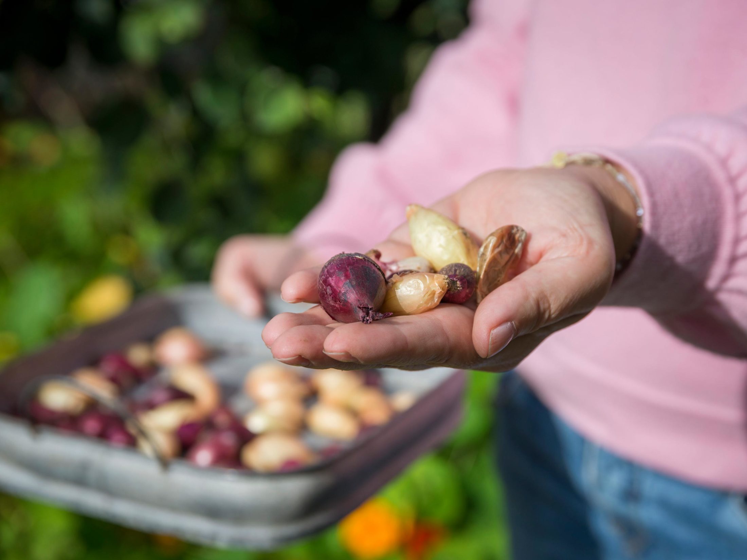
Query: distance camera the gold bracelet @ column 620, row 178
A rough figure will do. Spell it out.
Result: Forty-six centimetres
